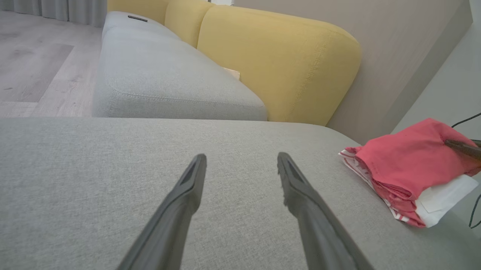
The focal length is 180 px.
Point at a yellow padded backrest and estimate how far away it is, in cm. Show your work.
Position in the image: (282, 63)
Edge pixels: (267, 111), (285, 14)
Apparent size = √((285 − 267)² + (111 − 14)²) = 99 px
True size ≈ 42.7 cm
Depth = focal length × true size / apparent size = 180 × 42.7 / 99 = 77.6 cm
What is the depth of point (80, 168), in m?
0.180
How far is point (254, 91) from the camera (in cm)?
85.8
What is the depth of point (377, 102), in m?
0.720
